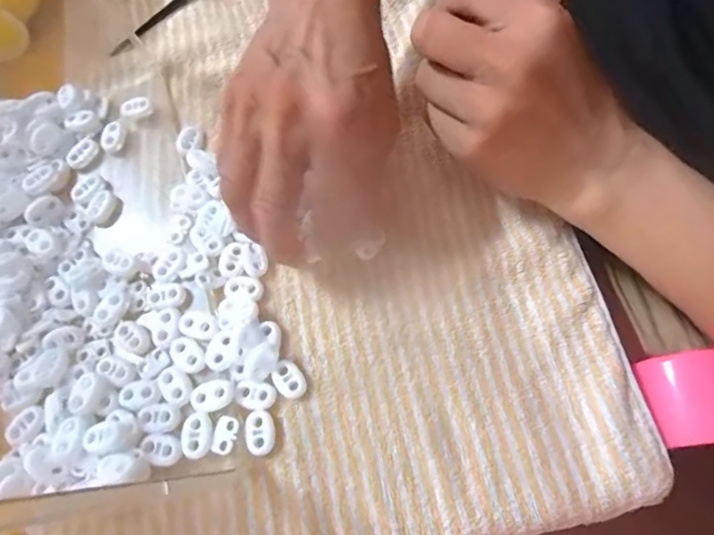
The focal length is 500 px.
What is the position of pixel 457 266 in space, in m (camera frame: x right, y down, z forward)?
(0.060, -0.001, 0.291)

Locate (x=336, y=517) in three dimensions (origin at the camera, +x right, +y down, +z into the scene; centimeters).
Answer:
(-1.0, 12.5, 24.9)

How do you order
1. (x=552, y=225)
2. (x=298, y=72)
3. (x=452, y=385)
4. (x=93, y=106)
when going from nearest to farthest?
(x=298, y=72)
(x=452, y=385)
(x=552, y=225)
(x=93, y=106)

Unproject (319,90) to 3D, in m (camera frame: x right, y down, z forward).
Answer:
(-0.017, -0.080, 0.225)

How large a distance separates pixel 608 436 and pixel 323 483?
14.8 cm

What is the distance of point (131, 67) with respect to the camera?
14.43 inches

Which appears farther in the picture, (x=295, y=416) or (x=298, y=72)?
(x=295, y=416)

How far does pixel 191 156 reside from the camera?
0.325m

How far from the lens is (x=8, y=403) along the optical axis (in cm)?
27.8

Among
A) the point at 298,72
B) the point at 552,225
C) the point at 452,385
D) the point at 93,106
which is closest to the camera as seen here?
the point at 298,72

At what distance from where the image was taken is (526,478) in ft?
0.812

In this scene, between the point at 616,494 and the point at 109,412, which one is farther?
the point at 109,412

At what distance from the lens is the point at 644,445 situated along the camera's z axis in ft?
0.807

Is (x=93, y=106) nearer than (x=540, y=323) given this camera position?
No

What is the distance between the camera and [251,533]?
0.817 ft

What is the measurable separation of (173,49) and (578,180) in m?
0.298

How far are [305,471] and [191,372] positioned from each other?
0.080m

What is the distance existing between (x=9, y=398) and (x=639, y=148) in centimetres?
35.6

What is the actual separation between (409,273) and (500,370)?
7.5 cm

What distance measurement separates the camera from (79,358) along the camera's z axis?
0.285m

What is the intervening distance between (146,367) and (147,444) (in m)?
0.041

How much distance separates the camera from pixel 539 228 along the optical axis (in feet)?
0.963

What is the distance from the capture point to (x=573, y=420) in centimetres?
25.5
